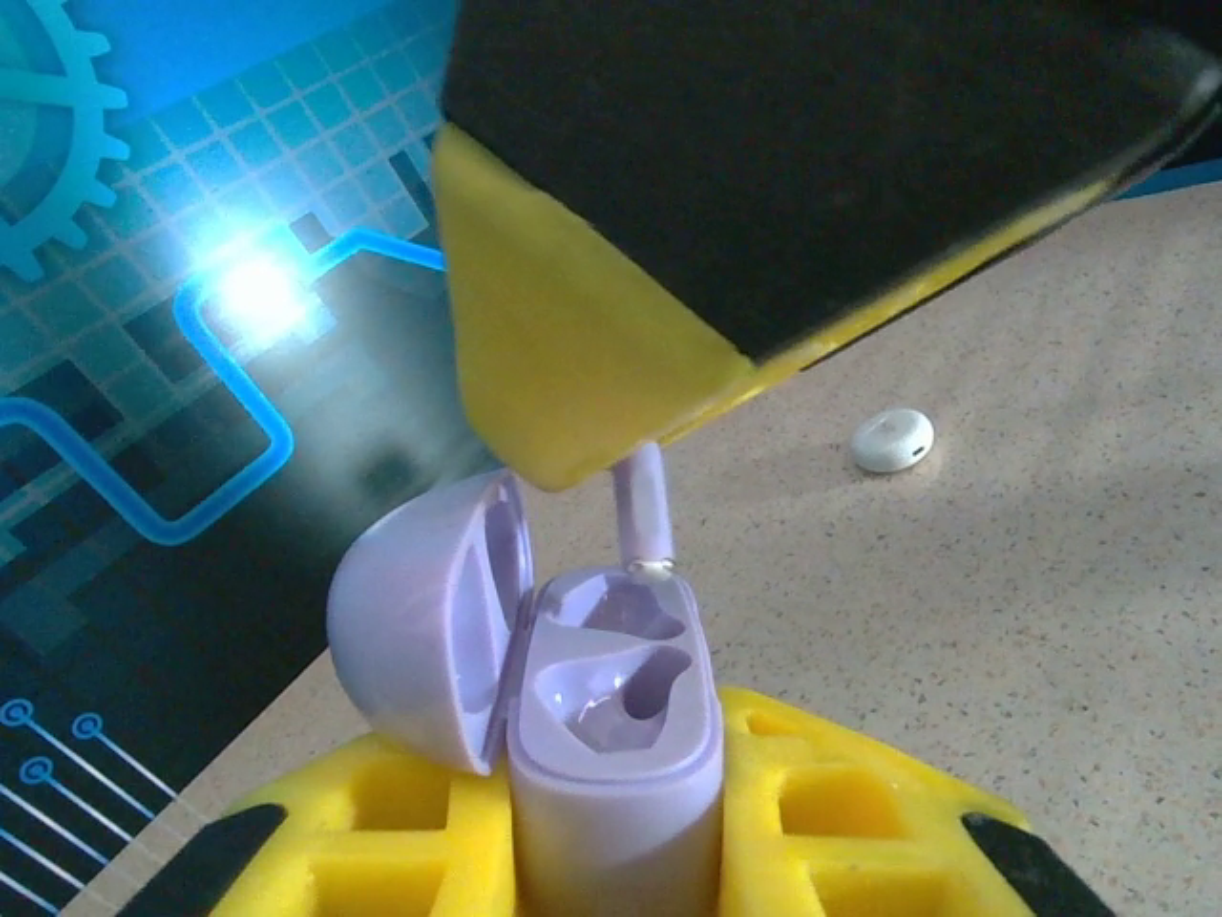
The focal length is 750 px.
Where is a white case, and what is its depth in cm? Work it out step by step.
Position in the image: (892, 440)
Edges: (853, 461), (930, 423)
Apparent size = √((930 − 853)² + (461 − 423)²) = 86 px
Physical size ≈ 5.0 cm
Depth = focal length × physical size ÷ apparent size = 750 × 5.0 ÷ 86 = 43.6 cm
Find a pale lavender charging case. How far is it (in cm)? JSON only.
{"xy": [611, 747], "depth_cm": 6.9}
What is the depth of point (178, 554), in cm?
55.7
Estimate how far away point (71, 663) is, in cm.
51.5
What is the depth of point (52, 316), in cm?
50.4
